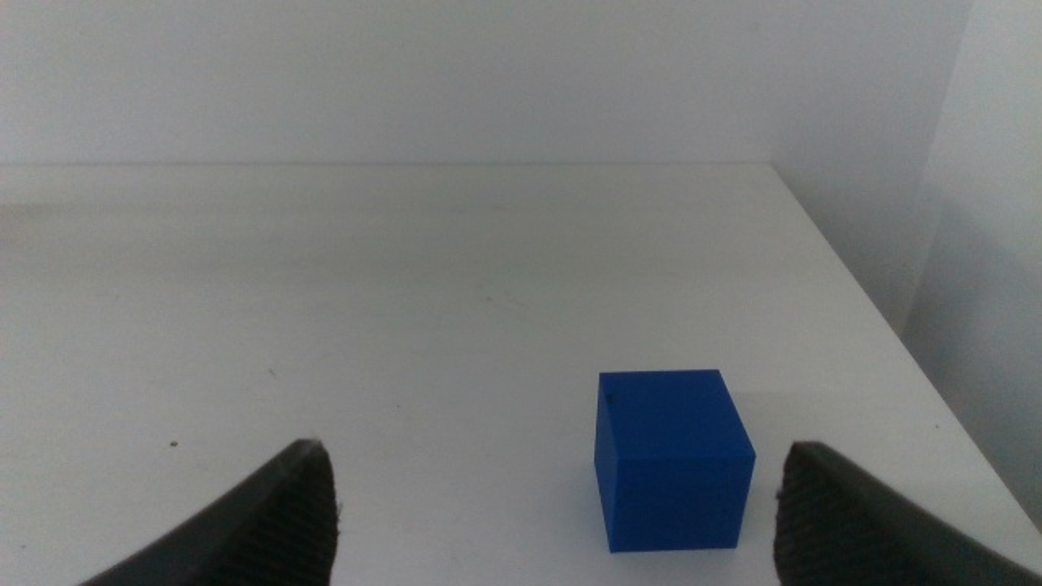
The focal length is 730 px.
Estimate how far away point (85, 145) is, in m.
0.63
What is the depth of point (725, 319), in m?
0.42
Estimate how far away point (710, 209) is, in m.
0.55
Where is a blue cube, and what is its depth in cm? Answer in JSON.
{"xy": [671, 459], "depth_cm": 25.6}
